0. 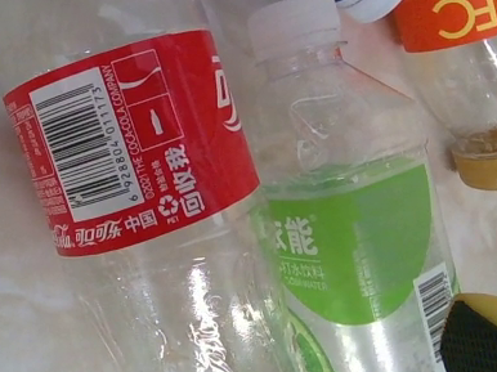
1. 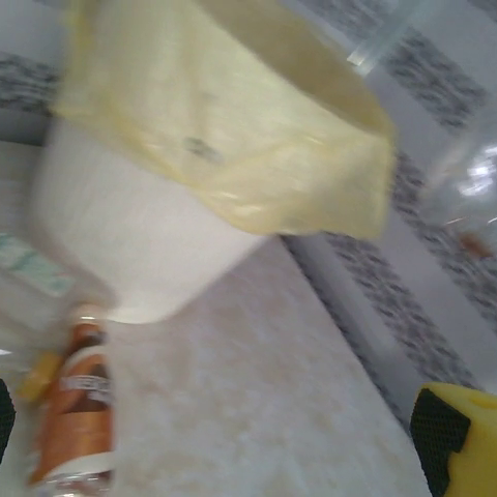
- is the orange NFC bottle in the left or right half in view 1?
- Left
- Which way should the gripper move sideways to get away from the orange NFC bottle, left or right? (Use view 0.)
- Left
